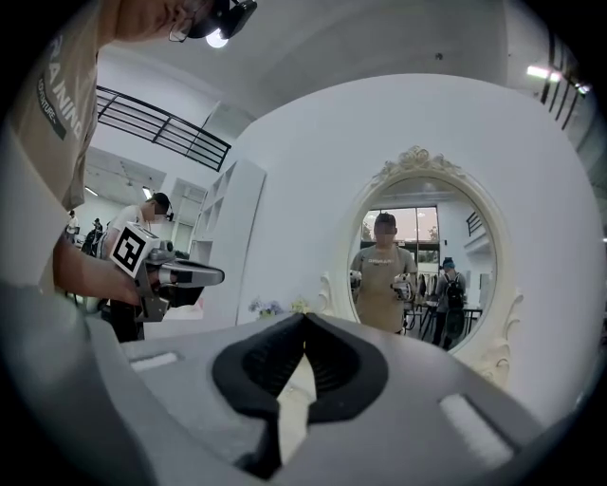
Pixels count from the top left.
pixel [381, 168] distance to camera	49.4 centimeters
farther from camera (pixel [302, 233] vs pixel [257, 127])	pixel [257, 127]
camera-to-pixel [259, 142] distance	156.3 centimeters
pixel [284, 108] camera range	149.0 centimeters
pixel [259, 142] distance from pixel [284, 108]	60.0 centimeters
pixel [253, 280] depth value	87.4 centimeters
